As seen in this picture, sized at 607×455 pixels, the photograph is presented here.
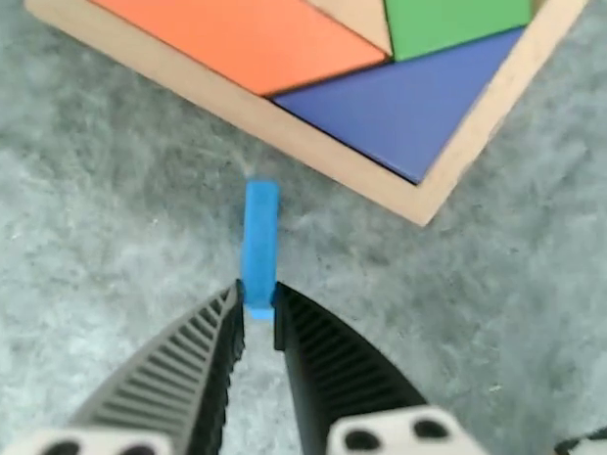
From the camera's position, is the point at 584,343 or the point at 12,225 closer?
the point at 12,225

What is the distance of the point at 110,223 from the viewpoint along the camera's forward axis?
0.490ft

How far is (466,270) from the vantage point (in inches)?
6.25

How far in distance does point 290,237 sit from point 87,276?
0.073m

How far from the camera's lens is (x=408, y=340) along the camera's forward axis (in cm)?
17.0

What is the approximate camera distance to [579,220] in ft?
0.493

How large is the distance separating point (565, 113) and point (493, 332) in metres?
0.084

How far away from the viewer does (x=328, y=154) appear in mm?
139

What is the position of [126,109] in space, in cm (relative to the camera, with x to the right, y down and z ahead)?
(-5.4, -3.6, 13.5)

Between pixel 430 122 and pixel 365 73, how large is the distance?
0.084 feet

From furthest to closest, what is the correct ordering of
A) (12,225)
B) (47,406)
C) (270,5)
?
(47,406) > (12,225) > (270,5)

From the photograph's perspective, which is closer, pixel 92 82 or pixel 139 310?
pixel 92 82

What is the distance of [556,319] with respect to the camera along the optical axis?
0.171 m

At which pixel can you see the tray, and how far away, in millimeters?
[310,143], 137 millimeters

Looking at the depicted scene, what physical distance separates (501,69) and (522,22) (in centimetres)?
1.3

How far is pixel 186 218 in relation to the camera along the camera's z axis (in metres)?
0.150

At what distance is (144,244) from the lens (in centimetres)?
15.3

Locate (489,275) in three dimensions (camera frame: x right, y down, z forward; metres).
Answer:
(0.066, 0.017, 0.160)
